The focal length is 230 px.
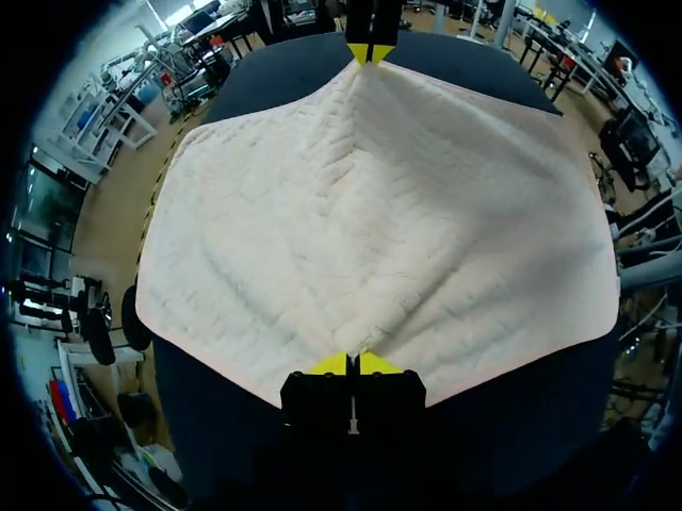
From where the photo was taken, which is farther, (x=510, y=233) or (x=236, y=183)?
(x=236, y=183)

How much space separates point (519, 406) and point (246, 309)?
0.29 m

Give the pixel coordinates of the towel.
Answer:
(362, 213)

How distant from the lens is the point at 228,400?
17.7 centimetres

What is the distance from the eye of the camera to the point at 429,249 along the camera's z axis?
172 mm

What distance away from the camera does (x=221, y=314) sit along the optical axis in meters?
0.19

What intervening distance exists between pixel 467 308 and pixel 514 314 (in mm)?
52

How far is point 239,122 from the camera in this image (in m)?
0.24

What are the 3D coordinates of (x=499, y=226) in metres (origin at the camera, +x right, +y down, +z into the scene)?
(0.141, -0.035, 0.178)

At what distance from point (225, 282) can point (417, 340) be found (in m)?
0.18

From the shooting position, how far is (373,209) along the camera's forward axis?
192 millimetres

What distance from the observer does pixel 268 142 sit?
0.23 meters

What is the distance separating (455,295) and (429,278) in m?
0.03

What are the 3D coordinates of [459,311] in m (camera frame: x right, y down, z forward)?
(0.090, 0.039, 0.167)

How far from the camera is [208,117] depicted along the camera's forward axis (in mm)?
266

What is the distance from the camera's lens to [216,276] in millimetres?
201

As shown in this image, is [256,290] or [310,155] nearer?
[256,290]

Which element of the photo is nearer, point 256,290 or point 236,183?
point 256,290
